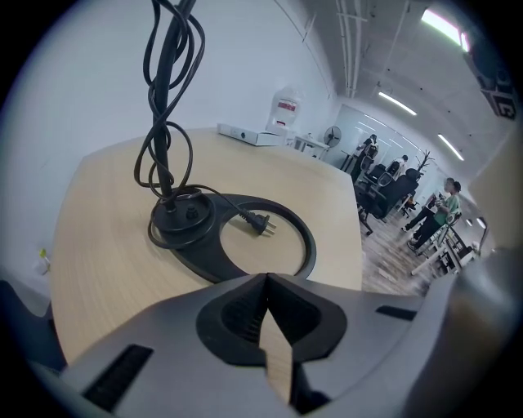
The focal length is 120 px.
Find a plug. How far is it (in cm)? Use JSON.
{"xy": [260, 222], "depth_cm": 16.5}
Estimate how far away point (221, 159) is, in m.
0.344
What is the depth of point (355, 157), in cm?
323.6
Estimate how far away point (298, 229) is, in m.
0.190
